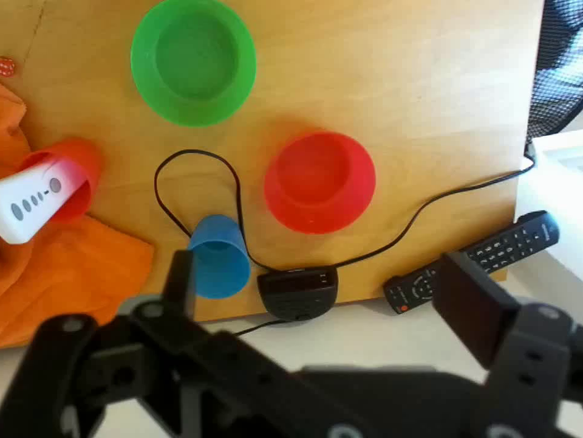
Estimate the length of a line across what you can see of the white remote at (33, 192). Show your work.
Real size ≈ 5.1 cm
Edges: (24, 170), (46, 222)
Apparent size = √((46 - 24)² + (222 - 170)²) = 56 px
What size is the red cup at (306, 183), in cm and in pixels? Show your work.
Real size ≈ 12.5 cm
Edges: (265, 183), (375, 183)
Apparent size = 375 - 265 = 110 px
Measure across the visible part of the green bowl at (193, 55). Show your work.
Real size ≈ 12.0 cm
Edges: (131, 63), (256, 63)
Apparent size = 256 - 131 = 125 px
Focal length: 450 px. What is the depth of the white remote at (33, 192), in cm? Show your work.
Depth = focal length × real size / apparent size = 450 × 5.1 / 56 = 41.0 cm
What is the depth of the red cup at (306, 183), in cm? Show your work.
Depth = focal length × real size / apparent size = 450 × 12.5 / 110 = 51.1 cm
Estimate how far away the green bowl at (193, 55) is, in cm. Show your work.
Depth = focal length × real size / apparent size = 450 × 12.0 / 125 = 43.2 cm
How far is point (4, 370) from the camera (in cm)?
61.2
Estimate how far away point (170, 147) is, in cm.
50.8
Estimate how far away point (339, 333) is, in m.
0.581
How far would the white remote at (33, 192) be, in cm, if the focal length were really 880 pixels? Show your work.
Depth = focal length × real size / apparent size = 880 × 5.1 / 56 = 80.1 cm
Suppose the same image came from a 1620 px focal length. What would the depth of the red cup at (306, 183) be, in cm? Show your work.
Depth = focal length × real size / apparent size = 1620 × 12.5 / 110 = 184.1 cm
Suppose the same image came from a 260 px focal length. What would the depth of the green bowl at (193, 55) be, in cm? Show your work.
Depth = focal length × real size / apparent size = 260 × 12.0 / 125 = 25.0 cm
